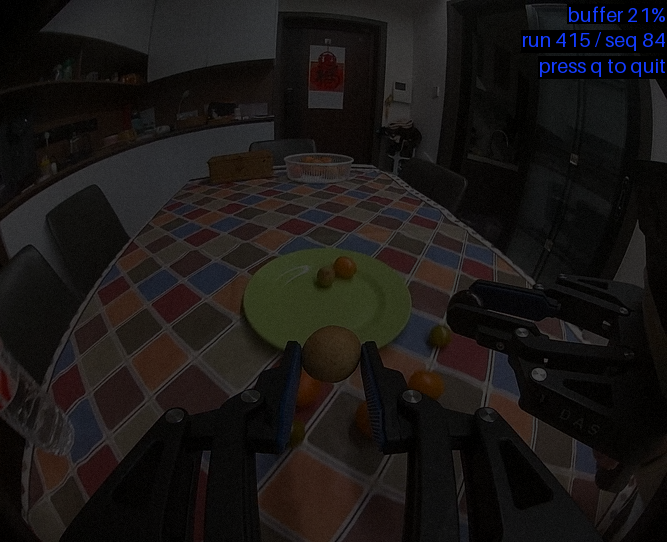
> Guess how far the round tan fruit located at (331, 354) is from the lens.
10.6 centimeters
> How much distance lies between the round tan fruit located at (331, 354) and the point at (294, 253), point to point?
31.7 centimeters
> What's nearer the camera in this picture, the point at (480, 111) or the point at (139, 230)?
the point at (139, 230)
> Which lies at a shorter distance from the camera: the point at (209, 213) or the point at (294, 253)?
the point at (294, 253)
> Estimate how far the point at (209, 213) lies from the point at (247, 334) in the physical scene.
46.5 centimeters
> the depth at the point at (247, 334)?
29.4 centimeters
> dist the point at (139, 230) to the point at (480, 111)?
304.6 centimeters
